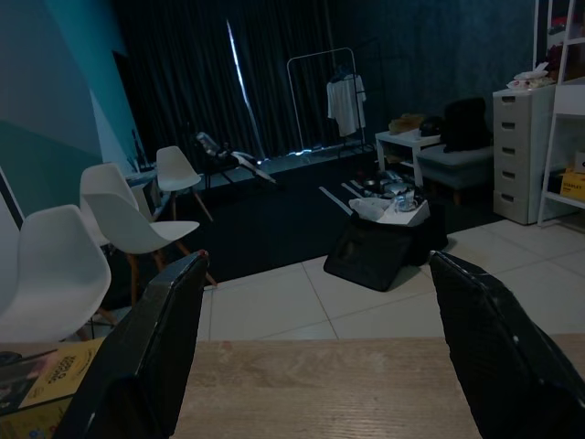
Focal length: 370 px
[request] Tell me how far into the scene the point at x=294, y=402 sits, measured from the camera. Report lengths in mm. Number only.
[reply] 342
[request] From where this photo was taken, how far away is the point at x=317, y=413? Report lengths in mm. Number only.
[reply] 325
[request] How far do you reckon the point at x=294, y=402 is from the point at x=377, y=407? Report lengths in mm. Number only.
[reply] 77
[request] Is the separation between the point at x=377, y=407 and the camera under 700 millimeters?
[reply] Yes.
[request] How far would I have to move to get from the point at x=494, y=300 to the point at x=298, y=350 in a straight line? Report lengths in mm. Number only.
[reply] 357
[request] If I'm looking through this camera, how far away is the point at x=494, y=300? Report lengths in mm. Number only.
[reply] 78
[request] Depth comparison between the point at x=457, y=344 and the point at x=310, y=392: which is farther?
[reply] point at x=310, y=392
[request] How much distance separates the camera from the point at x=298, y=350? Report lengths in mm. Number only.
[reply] 409
